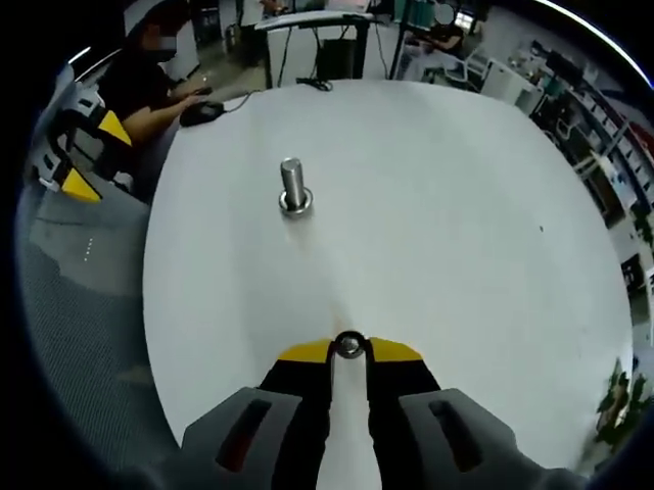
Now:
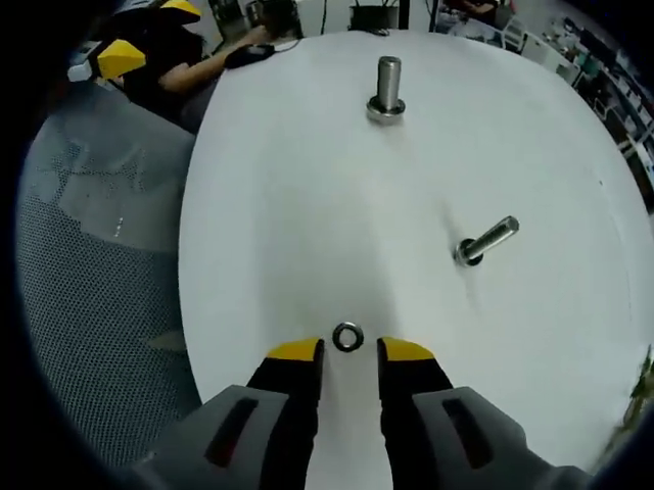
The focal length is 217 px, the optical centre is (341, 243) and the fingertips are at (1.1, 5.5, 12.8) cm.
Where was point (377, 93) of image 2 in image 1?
[286, 192]
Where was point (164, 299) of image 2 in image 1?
[129, 338]
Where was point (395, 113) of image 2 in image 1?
[303, 208]
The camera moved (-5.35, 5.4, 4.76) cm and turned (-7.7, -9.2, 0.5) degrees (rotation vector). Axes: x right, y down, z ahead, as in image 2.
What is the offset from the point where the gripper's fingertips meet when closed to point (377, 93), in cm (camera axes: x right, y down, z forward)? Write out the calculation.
Match in image 1: (286, 192)
Lens distortion: too large to triangulate
Depth by eye ≈ 15.6 cm
Right of the camera ≈ 3.2 cm
Down from the camera ≈ -13.3 cm
Offset = (right, down, depth) - fingertips = (3.2, -13.3, 15.6) - (1.1, 5.5, 12.8) = (2.1, -18.8, 2.8) cm
Between the fingers? no
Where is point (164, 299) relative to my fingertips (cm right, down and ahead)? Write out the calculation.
Match in image 1: (129, 338)
Lens distortion: too large to triangulate
Depth by eye ≈ 14.8 cm
Right of the camera ≈ -16.8 cm
Down from the camera ≈ 5.3 cm
Offset = (right, down, depth) - fingertips = (-16.8, 5.3, 14.8) - (1.1, 5.5, 12.8) = (-17.9, -0.2, 2.0) cm
Between the fingers? no
